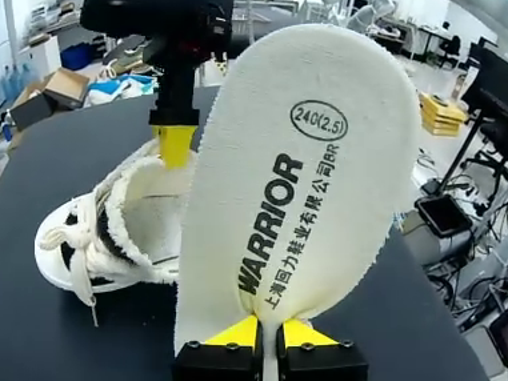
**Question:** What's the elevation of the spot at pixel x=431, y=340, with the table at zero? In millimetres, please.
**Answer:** 0 millimetres

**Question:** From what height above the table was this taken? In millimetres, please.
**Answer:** 277 millimetres

